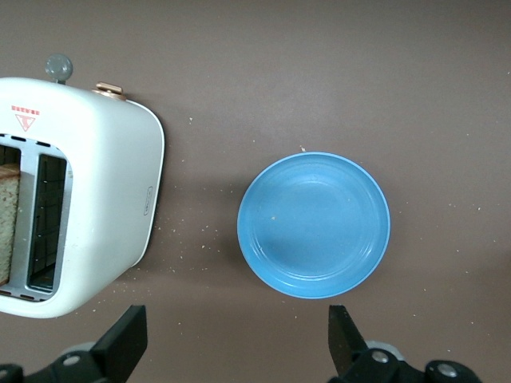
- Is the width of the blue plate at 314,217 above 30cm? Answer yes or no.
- No
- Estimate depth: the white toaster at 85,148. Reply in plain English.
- It's about 26.5cm away.
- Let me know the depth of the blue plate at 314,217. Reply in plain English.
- 42.2cm from the camera.
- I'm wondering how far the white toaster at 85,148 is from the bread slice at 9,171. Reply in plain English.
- approx 7.0cm
